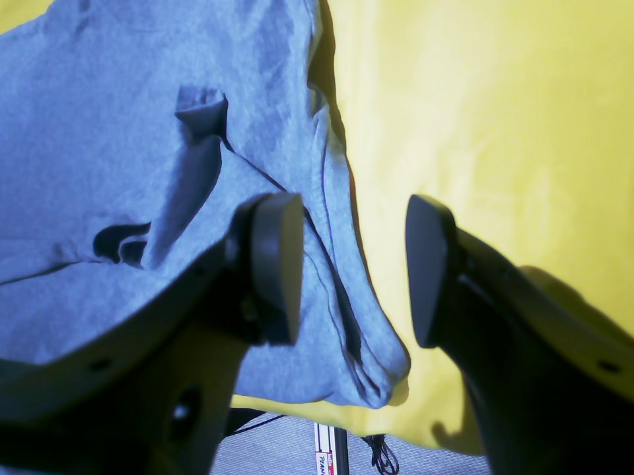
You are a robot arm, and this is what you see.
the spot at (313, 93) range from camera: 9.5 inches.
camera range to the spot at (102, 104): 13.8 inches.
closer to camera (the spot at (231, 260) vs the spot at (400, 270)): The spot at (231, 260).
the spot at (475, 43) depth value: 9.0 inches.
